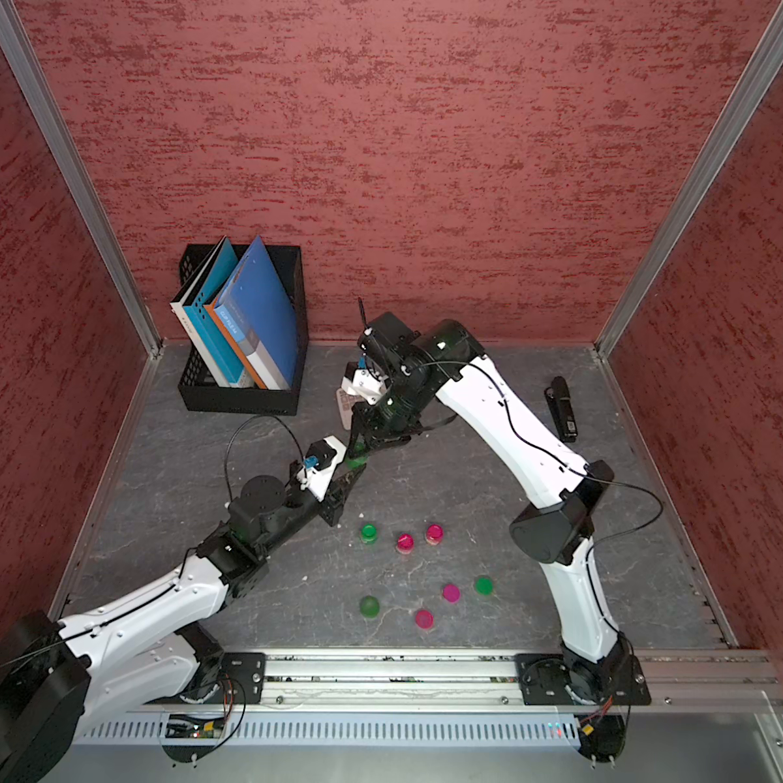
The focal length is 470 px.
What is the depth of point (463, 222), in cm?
99.1
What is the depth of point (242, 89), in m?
0.802
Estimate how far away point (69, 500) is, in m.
0.926
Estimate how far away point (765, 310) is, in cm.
78.0
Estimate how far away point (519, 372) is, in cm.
117.8
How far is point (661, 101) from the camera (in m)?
0.822
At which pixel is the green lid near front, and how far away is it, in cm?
(370, 606), 82.6 cm
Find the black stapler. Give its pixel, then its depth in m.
(558, 395), 1.101 m
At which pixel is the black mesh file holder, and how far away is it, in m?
(200, 390), 1.097 m
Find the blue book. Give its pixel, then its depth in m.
(254, 303), 0.924 m
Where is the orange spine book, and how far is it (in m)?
(258, 382), 1.020 m
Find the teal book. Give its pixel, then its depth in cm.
(198, 314), 88.8 cm
